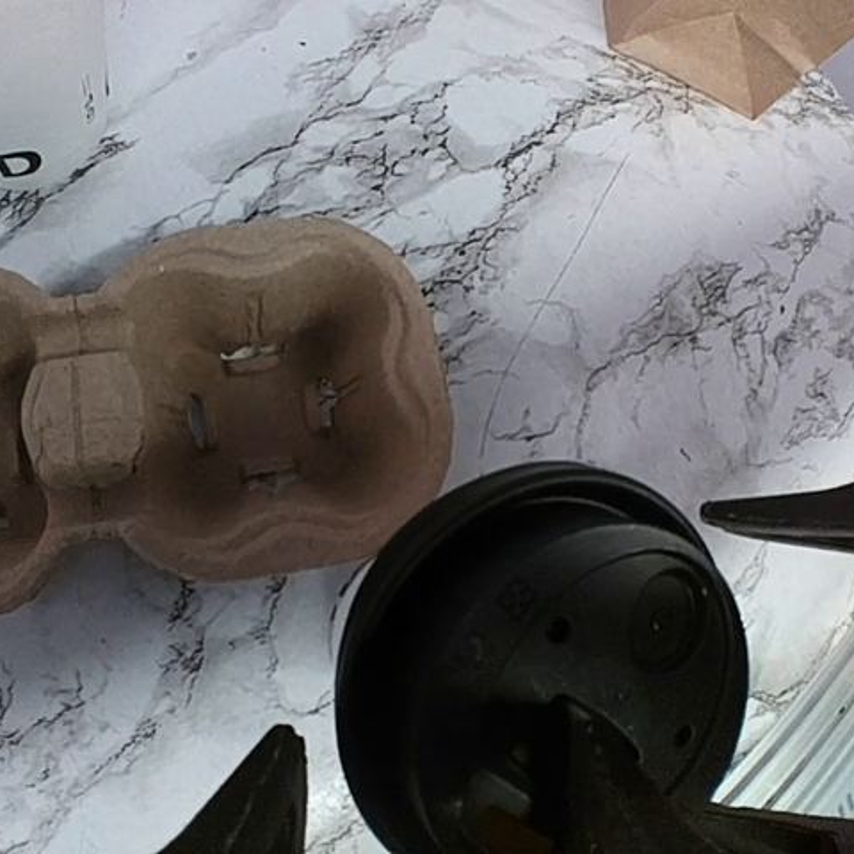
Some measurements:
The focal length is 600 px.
[INFO] TCP to the brown cardboard cup carrier near (x=146, y=418) along tool axis: 80 millimetres
[INFO] the lidless white cup near (x=11, y=82) horizontal offset from tool tip: 130 millimetres to the left
[INFO] left or right from the gripper to the brown cardboard cup carrier near (x=146, y=418): Left
[INFO] jaw tips to the lidless white cup near (x=11, y=82) forward along the gripper's axis: 101 millimetres
[INFO] Vertical end effector aim correction toward the lidless white cup near (x=11, y=82) (wrist cam): Up
